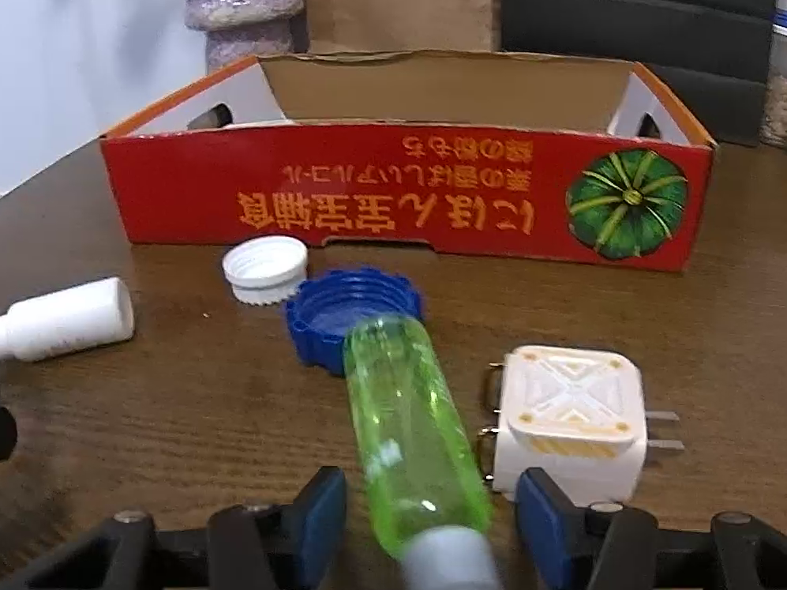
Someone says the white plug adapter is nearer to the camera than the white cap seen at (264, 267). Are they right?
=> yes
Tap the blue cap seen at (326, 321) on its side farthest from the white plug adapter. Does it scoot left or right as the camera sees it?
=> right
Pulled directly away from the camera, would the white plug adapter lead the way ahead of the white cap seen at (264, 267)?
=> no
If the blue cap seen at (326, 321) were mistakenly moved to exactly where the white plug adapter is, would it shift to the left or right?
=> right
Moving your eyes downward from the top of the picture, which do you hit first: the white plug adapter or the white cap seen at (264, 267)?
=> the white cap
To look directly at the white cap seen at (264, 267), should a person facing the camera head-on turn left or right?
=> right
